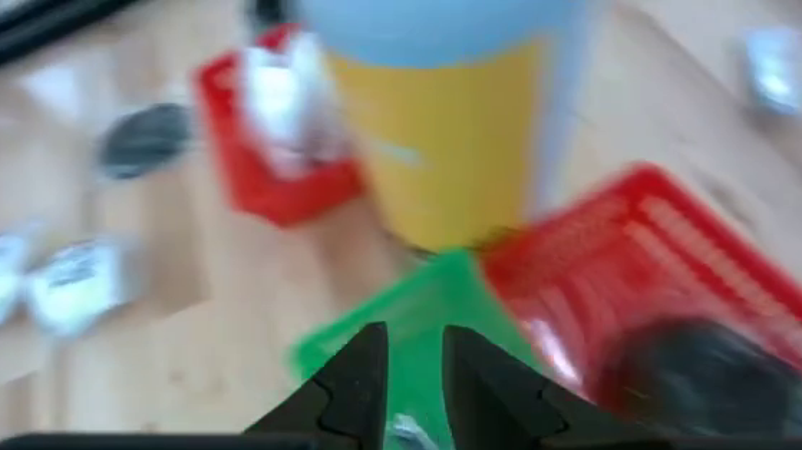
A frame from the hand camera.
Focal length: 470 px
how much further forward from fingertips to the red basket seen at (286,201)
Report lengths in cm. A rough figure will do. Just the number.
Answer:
21
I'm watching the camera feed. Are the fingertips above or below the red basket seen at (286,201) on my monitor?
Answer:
below
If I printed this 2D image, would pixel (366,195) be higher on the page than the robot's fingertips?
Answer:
yes
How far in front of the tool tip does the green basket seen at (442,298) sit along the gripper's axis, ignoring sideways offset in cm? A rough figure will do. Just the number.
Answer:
16
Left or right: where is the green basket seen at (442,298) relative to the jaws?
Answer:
right
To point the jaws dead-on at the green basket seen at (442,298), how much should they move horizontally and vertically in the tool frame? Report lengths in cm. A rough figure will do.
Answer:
3 to the right / 6 down
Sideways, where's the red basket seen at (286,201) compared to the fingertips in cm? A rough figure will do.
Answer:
7 to the left
